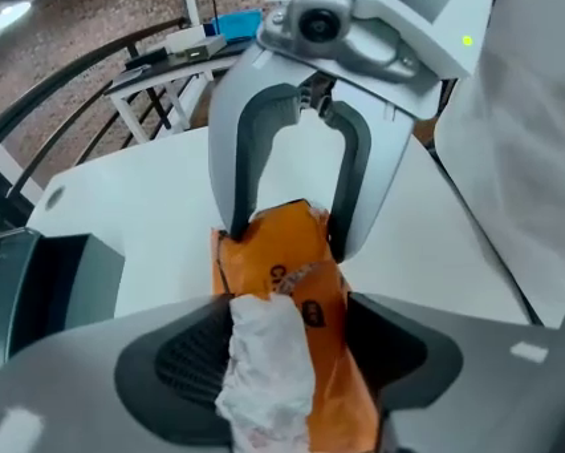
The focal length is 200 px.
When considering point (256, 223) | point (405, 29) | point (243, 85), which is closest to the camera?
point (405, 29)

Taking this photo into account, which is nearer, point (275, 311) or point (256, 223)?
point (275, 311)

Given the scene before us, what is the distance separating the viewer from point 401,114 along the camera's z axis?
0.083 meters

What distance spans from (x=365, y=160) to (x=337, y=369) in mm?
105

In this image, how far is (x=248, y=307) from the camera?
8.4 cm

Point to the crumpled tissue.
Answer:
[265,377]

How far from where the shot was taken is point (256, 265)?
0.353 ft

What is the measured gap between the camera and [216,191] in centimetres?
11.3

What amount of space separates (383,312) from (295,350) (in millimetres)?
37

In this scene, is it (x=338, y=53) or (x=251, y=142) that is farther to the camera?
(x=251, y=142)

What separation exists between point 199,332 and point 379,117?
121mm

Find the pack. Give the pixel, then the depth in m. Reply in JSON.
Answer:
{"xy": [295, 255], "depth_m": 0.117}

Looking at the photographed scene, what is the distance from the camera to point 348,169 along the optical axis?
109 millimetres

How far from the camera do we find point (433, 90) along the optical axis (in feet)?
0.242

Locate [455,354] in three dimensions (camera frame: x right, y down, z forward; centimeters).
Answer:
(4.3, 3.5, 3.8)

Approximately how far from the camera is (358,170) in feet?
0.326

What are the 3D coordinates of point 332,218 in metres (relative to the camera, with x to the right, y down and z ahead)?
(0.031, -0.005, 0.122)

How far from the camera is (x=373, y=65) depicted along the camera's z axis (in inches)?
2.77
